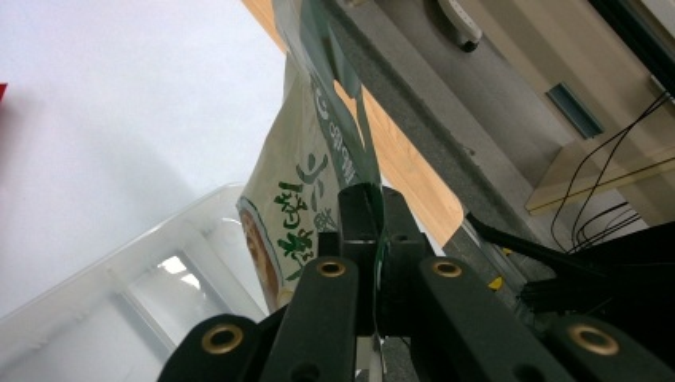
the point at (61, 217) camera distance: 24.8 centimeters
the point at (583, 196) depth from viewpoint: 121.8 centimeters
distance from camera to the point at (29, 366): 21.2 centimeters
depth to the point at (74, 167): 26.4 centimeters
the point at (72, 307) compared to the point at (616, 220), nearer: the point at (72, 307)
